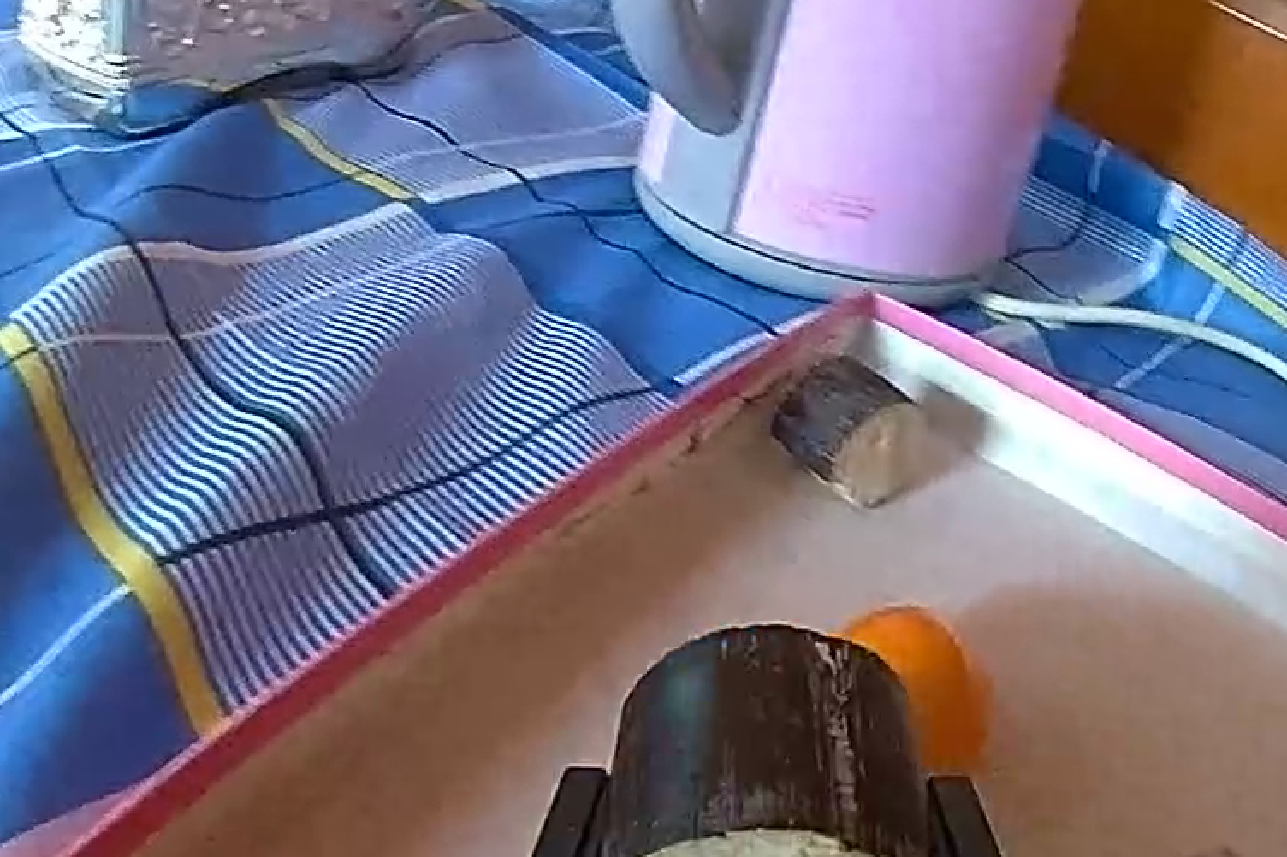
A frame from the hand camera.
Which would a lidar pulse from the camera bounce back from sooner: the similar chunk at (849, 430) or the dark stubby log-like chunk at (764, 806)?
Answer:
the dark stubby log-like chunk
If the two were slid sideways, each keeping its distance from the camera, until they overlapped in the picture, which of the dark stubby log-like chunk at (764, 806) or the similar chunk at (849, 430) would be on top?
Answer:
the dark stubby log-like chunk
